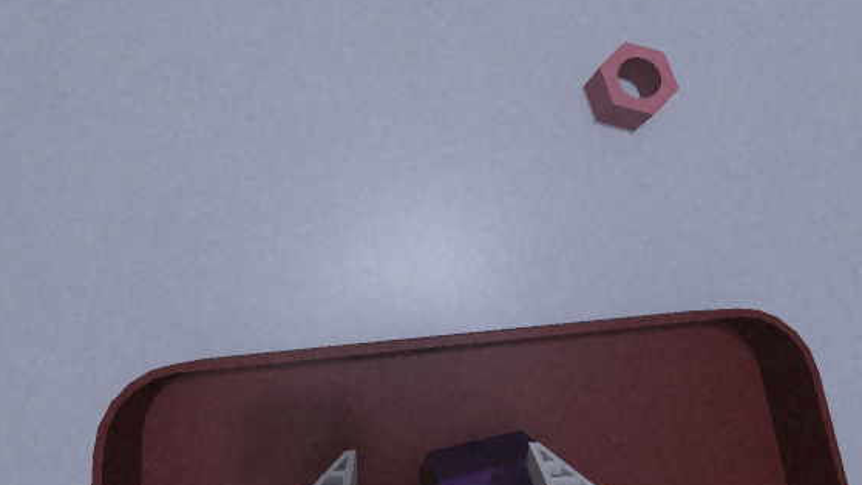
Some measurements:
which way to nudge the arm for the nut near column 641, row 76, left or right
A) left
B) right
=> B
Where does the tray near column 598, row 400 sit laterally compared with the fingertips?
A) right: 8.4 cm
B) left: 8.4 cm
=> A
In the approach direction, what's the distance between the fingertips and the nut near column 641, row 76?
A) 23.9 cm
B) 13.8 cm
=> B
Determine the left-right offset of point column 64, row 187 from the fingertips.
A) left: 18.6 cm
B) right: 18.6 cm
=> A
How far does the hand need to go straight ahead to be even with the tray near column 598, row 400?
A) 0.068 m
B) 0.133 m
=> A
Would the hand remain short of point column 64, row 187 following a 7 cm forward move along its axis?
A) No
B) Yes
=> B
